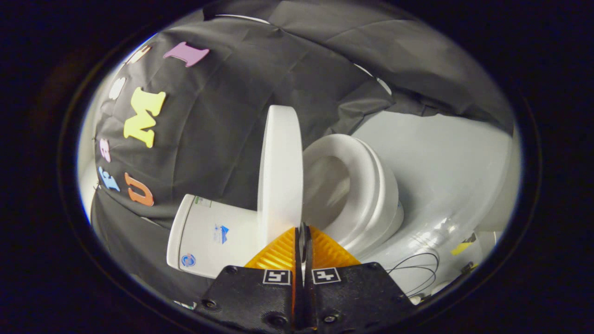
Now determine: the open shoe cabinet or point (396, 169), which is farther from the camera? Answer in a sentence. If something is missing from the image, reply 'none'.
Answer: none
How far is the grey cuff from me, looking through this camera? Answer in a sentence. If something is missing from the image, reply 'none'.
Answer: none
